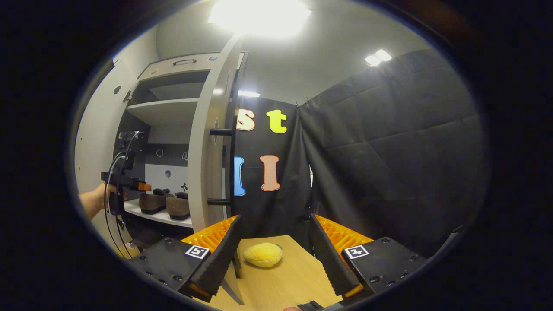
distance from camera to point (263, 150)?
Approximately 1206 mm.
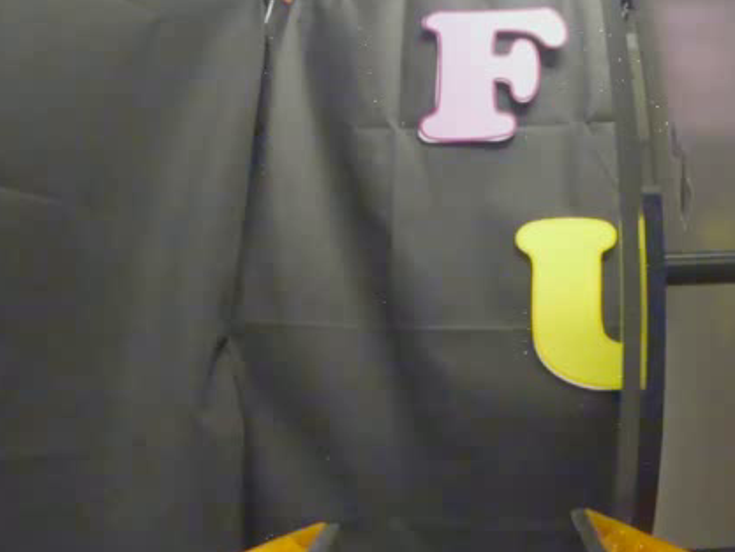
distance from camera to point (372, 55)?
Approximately 1027 mm.
